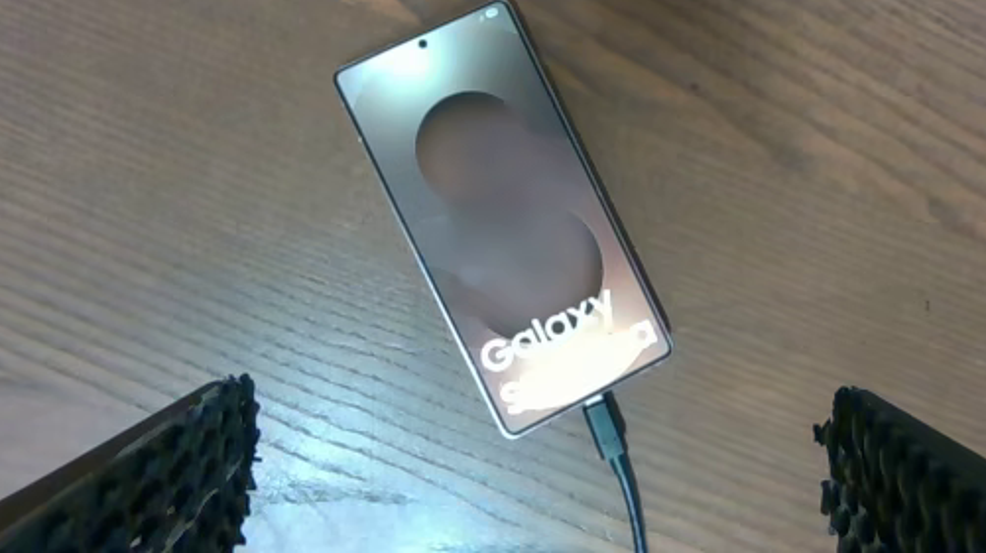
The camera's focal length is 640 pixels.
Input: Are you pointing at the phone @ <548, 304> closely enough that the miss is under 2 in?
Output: no
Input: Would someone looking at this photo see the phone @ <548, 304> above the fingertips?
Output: yes
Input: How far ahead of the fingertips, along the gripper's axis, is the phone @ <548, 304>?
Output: 0.143 m
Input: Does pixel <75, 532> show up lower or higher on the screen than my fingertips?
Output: lower
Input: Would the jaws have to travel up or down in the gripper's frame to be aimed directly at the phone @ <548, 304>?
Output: down
